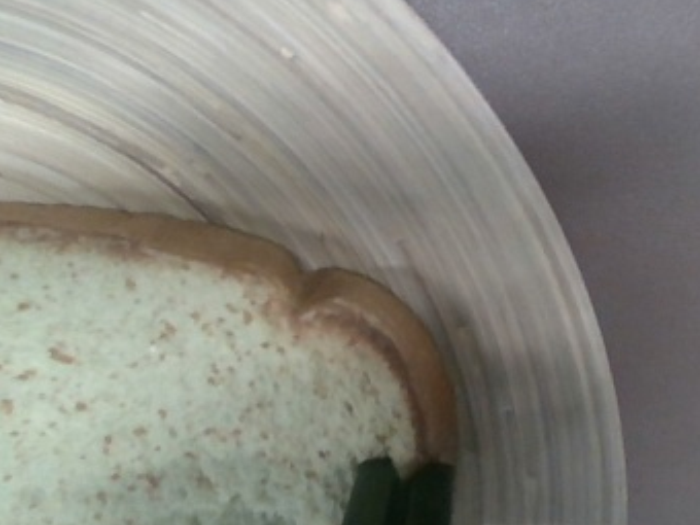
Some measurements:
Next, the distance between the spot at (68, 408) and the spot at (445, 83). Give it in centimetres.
Around 8.8 centimetres, point to point.
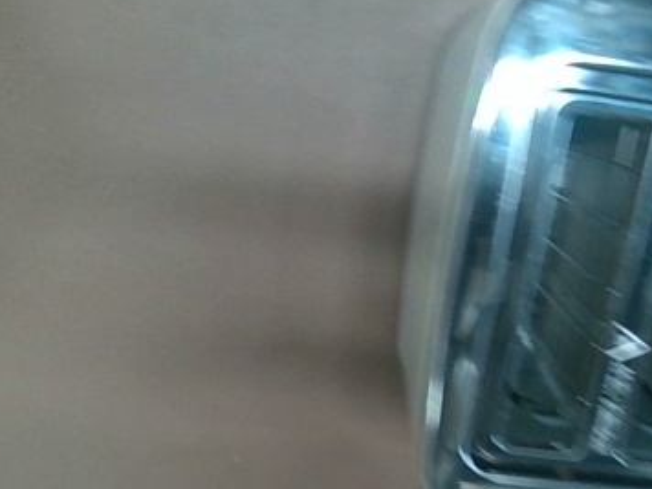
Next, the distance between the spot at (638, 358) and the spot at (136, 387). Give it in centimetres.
Around 33.2 centimetres, point to point.
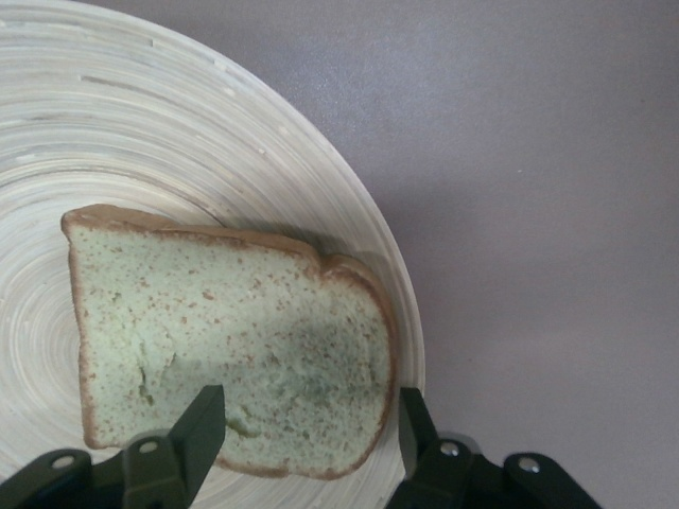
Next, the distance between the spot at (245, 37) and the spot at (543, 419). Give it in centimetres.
Around 25.2 centimetres, point to point.
